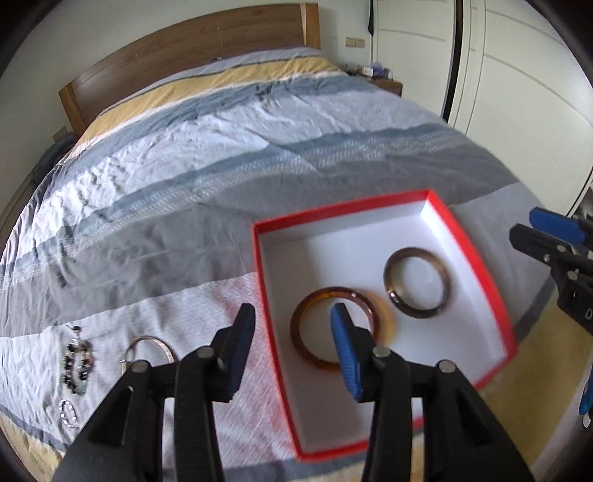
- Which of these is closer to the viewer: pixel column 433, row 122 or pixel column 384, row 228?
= pixel column 384, row 228
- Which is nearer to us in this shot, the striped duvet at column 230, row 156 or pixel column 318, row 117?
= striped duvet at column 230, row 156
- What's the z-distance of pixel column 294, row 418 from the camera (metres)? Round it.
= 0.14
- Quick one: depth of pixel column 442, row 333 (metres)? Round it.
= 0.17
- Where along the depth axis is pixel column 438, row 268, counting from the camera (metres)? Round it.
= 0.21
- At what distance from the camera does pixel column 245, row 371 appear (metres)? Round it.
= 0.17
